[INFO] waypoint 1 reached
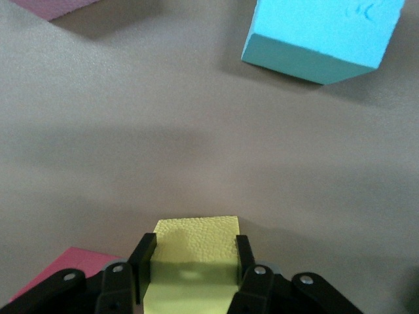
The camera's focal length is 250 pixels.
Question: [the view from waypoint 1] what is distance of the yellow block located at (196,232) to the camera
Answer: 162 millimeters

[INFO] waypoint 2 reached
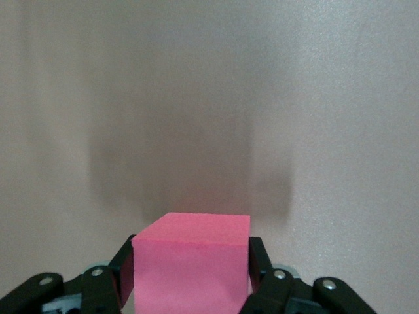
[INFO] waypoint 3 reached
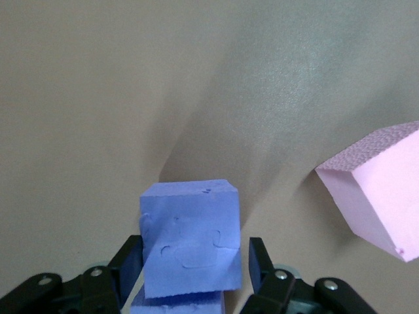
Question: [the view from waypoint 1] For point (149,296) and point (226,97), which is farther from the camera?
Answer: Point (226,97)

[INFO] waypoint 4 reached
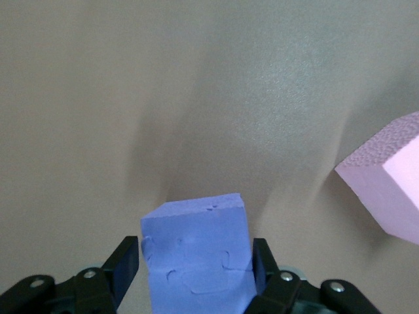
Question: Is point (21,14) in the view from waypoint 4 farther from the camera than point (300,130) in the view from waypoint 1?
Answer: Yep

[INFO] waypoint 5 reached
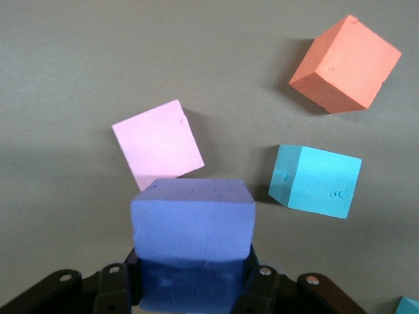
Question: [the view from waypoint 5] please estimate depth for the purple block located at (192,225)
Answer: 118 millimeters

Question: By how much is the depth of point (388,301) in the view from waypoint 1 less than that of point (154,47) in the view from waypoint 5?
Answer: 62 millimeters

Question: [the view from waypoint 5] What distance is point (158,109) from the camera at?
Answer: 214 millimeters

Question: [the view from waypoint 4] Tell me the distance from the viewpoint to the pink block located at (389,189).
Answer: 145 millimeters

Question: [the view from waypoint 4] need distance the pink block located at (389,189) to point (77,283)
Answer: 167 millimeters

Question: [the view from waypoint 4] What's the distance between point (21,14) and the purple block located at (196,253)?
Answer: 241 millimeters

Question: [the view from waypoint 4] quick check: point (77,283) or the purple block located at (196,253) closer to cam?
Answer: Point (77,283)

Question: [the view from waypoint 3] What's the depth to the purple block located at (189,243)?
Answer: 149 millimeters

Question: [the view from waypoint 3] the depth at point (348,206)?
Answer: 184 millimeters

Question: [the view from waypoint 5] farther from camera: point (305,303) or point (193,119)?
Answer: Point (193,119)

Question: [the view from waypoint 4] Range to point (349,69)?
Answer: 197 millimeters

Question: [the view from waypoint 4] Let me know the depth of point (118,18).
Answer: 207 millimeters

